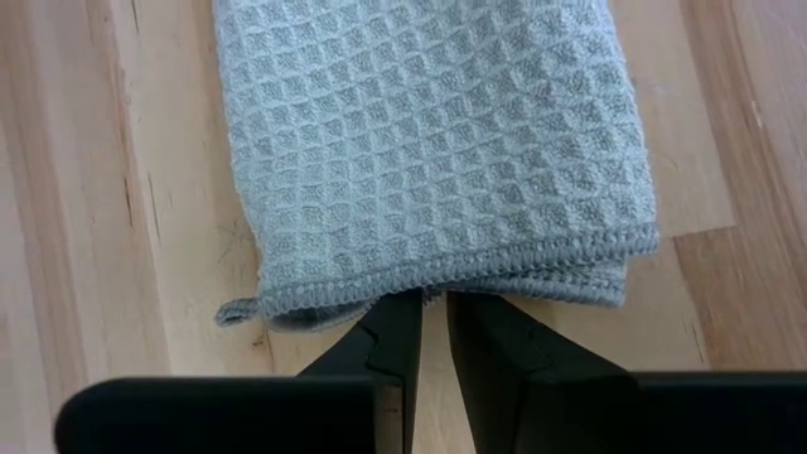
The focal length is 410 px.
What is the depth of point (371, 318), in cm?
7.7
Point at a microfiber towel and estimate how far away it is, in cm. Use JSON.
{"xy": [441, 170], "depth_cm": 9.1}
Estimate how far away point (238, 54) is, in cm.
11.1
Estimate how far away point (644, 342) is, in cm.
10.0
